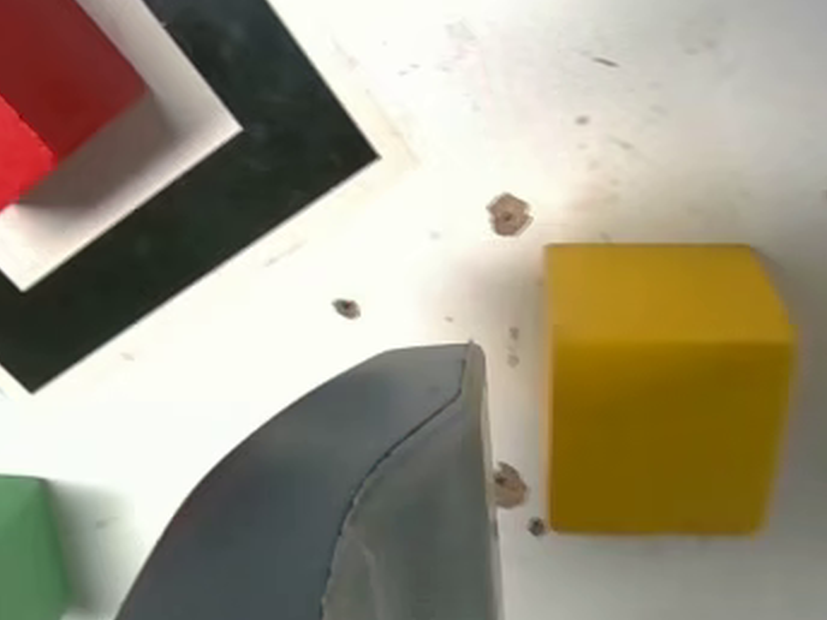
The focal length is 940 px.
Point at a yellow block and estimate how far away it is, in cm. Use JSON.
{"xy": [669, 332], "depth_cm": 14.9}
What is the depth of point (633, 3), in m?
0.16
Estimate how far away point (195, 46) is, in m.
0.17
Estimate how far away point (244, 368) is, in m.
0.20
